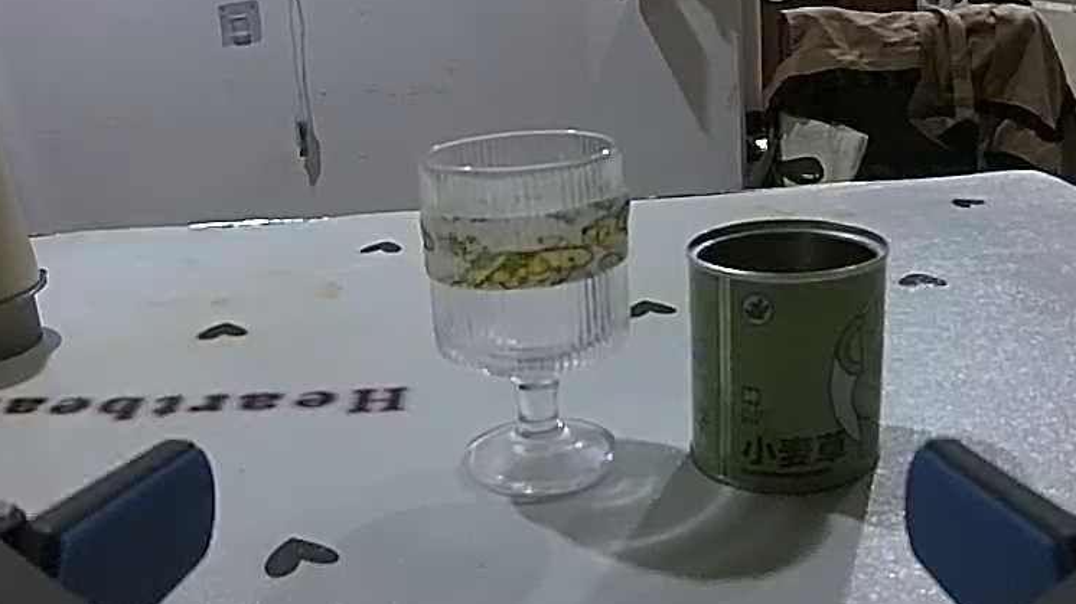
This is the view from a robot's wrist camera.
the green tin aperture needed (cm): 6.7
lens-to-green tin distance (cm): 34.6
